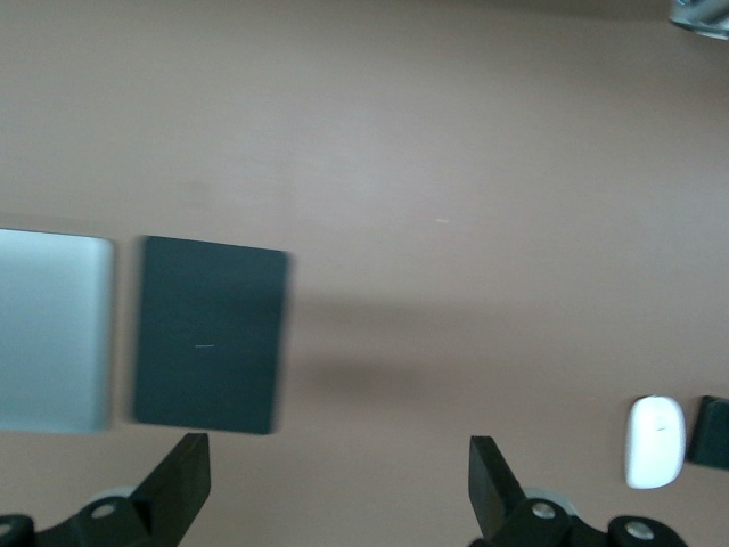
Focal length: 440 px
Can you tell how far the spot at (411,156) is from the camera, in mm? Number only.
468
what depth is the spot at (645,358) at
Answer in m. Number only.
0.512
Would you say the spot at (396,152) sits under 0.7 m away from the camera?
yes
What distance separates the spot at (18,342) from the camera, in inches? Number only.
17.8
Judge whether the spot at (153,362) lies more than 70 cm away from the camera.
no
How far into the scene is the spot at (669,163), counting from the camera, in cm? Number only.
48.7
